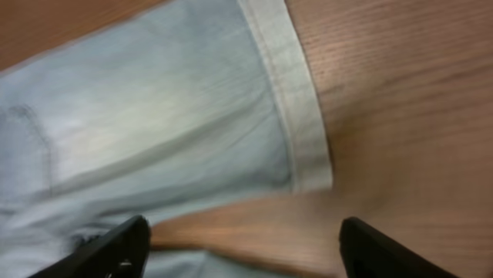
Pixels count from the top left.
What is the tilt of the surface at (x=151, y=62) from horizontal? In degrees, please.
0°.

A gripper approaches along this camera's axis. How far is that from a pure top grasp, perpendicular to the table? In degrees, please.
19°.

